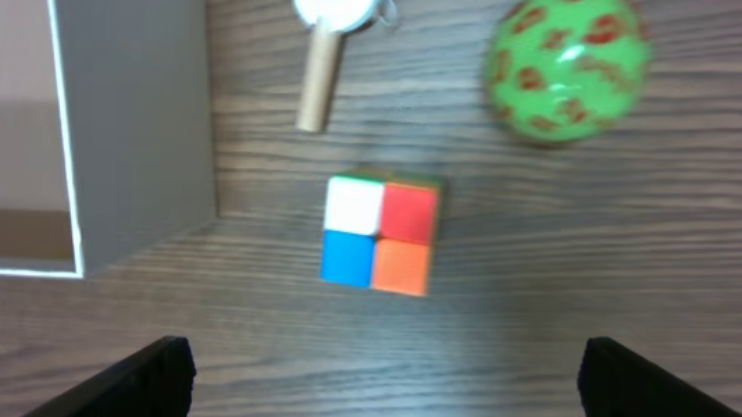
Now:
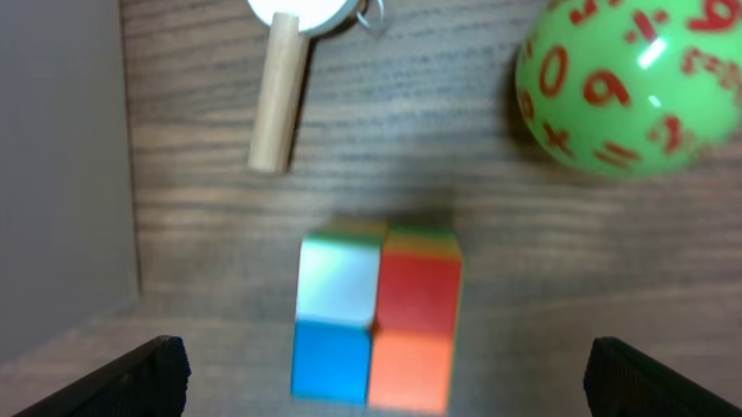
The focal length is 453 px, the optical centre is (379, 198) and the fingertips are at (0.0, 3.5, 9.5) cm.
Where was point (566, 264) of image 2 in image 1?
[524, 204]
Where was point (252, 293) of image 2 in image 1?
[296, 219]
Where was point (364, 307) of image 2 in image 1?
[370, 224]
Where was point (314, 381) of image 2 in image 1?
[336, 272]
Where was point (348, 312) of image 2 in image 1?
[359, 228]
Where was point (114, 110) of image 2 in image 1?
[198, 87]
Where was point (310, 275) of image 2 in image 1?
[334, 203]
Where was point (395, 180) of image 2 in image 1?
[402, 139]
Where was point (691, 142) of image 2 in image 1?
[591, 116]
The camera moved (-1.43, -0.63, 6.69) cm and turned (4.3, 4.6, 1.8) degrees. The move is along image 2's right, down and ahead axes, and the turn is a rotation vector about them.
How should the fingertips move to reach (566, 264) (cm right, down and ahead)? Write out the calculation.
Same point in image 1: (524, 204)
Lens distortion: small
With the camera's turn undone = (524, 204) rotated by (-4.3, -4.6, -1.8) degrees = (486, 234)
Shift in x = 486 - 566 = -80 px
Pixels from centre = 486 - 379 = 107 px
Depth = (focal length * move right - pixels from centre * move ahead) / shift = (453 * (-1.43) - 107 * 6.69) / (-80) = (-647.79 - 715.83) / (-80) = -1363.62 / (-80) = 17.0 cm
Right of the camera = (x - centre x) * depth / focal length = (566 - 379) * 17.0 / 453 = 7.0 cm
Down from the camera = (y - centre y) * depth / focal length = (264 - 198) * 17.0 / 453 = 2.5 cm
Offset = (right, down, depth) - fingertips = (7.0, 2.5, 17.0) - (0.0, 3.5, 9.5) = (7.0, -1.0, 7.5) cm
Between the fingers? no
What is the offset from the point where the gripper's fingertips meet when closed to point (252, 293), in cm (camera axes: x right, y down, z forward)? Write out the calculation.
Same point in image 1: (296, 219)
Lens distortion: small
With the camera's turn undone = (296, 219) rotated by (-4.3, -4.6, -1.8) degrees = (258, 257)
Shift in y = 257 - 293 = -36 px
Pixels from centre = 257 - 198 = 59 px
Depth = (focal length * move down - pixels from centre * move ahead) / shift = (453 * (-0.63) - 59 * 6.69) / (-36) = (-285.39 - 394.71) / (-36) = -680.1 / (-36) = 18.9 cm
Right of the camera = (x - centre x) * depth / focal length = (252 - 379) * 18.9 / 453 = -5.3 cm
Down from the camera = (y - centre y) * depth / focal length = (293 - 198) * 18.9 / 453 = 4.0 cm
Offset = (right, down, depth) - fingertips = (-5.3, 4.0, 18.9) - (0.0, 3.5, 9.5) = (-5.3, 0.5, 9.4) cm
Between the fingers? no
